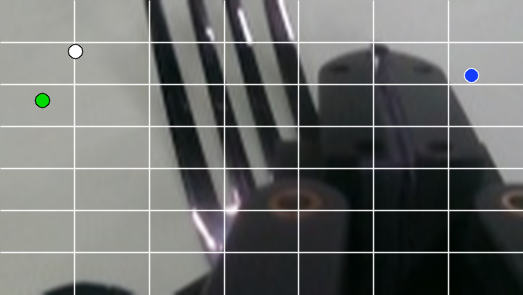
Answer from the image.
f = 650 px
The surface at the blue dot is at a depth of 4.4 in.
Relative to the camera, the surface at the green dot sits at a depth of 4.0 in.
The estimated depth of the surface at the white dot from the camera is 4.1 in.
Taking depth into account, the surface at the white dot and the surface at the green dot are 0.3 in apart.
